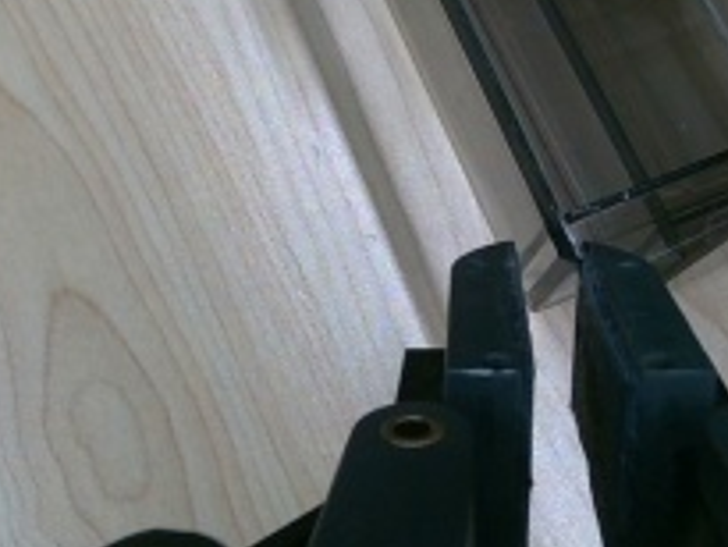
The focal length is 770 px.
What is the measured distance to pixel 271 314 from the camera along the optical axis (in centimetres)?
16.4

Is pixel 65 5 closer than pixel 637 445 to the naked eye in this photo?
No

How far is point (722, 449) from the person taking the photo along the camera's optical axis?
2.53 inches

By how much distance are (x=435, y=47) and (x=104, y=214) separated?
0.08 m

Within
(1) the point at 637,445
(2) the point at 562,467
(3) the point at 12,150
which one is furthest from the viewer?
(3) the point at 12,150

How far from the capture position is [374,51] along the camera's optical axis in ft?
0.58

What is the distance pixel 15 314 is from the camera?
166mm

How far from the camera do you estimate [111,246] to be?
0.17 meters

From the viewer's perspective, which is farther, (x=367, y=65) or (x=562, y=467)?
(x=367, y=65)

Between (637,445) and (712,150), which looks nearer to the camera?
(637,445)

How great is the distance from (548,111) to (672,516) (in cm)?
11.4

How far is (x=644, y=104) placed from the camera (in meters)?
0.17

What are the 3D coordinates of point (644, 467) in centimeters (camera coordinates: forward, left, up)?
(7.3, -2.8, -1.9)

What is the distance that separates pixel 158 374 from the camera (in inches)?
6.36

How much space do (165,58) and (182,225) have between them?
40mm

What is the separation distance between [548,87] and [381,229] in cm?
5.1

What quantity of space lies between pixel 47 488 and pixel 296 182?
0.08m

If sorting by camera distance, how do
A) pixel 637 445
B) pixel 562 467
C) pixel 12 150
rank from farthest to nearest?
pixel 12 150
pixel 562 467
pixel 637 445

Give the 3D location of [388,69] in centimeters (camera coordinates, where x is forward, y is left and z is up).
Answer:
(17.7, -0.6, 4.7)

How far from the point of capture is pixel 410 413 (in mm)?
74

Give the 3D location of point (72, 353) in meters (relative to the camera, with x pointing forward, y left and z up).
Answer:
(0.163, 0.057, -0.016)

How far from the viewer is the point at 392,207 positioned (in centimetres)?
16.9

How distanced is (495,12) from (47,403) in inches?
4.98
